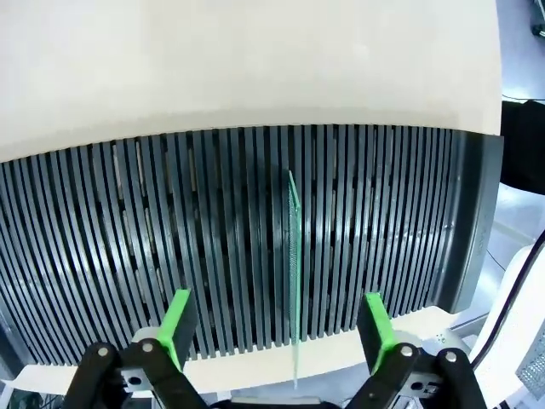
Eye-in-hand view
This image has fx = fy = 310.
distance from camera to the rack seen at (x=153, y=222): 19 centimetres
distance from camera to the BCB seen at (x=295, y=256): 22 centimetres
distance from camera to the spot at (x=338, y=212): 22 centimetres
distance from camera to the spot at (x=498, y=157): 22 centimetres
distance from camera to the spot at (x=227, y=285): 22 centimetres
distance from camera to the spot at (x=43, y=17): 14 centimetres
